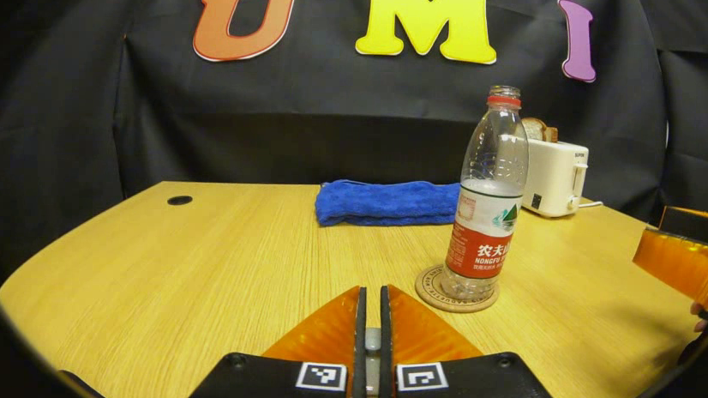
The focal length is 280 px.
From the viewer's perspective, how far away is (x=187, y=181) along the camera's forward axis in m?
0.610

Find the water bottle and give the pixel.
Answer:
(489,200)

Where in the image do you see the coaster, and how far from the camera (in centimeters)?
[434, 291], 24.7 centimeters

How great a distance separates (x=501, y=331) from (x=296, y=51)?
2.136 ft

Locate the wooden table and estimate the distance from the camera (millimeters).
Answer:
(192,277), 245 millimeters

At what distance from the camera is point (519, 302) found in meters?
0.217

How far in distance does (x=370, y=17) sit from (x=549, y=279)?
0.650 m

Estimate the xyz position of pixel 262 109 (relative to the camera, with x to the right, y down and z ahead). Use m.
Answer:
(-0.204, -0.218, 0.548)

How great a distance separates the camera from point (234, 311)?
0.680ft

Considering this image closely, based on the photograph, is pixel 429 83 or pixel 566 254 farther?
pixel 429 83

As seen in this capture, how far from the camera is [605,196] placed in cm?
54.0

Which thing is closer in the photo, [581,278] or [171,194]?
[581,278]

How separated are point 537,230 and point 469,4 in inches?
23.42

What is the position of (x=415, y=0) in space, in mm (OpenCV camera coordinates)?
(132, -521, 466)

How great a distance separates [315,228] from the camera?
1.313 feet

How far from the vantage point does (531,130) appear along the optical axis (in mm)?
450

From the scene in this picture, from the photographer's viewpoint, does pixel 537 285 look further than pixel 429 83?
No

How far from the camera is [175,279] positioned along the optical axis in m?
0.234

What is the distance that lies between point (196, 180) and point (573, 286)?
0.765 metres

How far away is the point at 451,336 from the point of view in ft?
0.310
